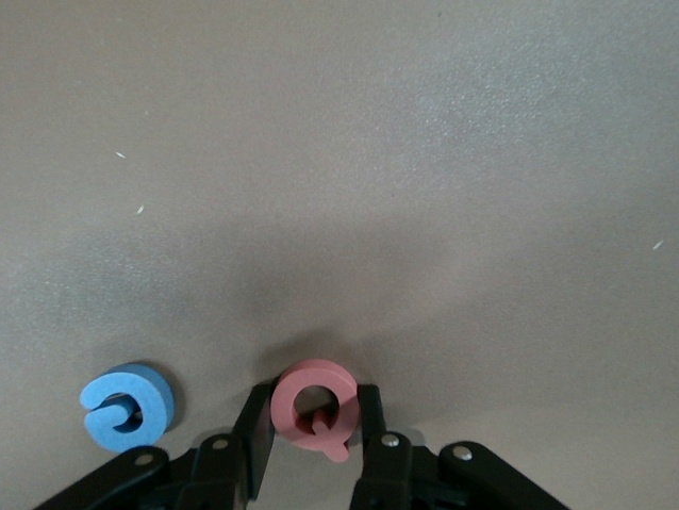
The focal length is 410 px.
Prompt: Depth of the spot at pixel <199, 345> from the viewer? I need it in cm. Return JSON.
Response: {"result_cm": 15.4}

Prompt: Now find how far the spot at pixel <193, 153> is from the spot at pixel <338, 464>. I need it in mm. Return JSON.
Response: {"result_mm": 129}

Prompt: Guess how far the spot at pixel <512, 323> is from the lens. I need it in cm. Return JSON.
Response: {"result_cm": 15.1}

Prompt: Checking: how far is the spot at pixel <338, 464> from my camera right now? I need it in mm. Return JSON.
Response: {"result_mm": 159}

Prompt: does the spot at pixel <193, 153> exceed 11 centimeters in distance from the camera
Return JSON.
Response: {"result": true}

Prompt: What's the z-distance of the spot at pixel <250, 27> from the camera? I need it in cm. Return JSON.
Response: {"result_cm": 14.0}

